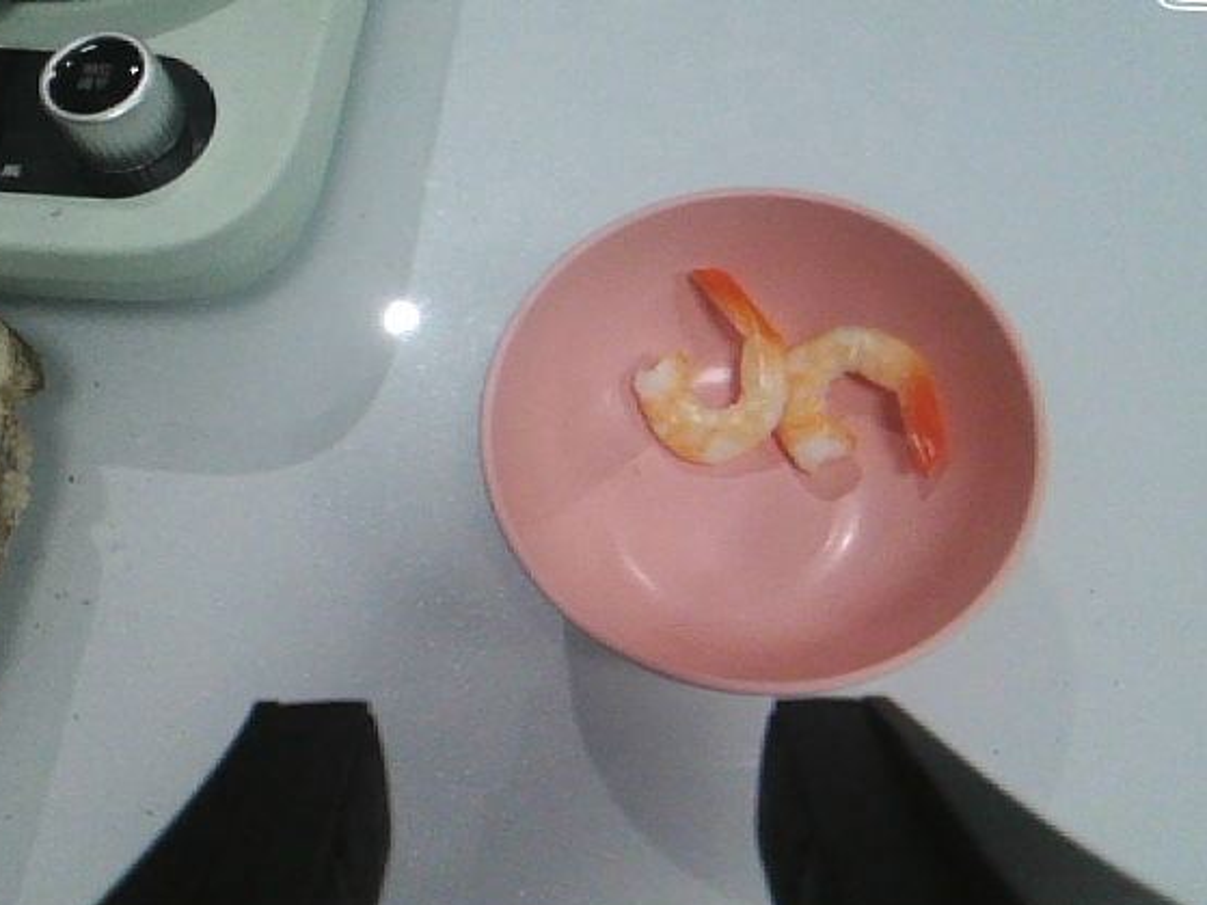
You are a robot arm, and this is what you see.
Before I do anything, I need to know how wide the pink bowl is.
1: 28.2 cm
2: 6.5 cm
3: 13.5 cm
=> 3
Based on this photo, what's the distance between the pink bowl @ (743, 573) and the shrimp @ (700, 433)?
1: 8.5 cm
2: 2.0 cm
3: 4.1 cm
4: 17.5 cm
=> 3
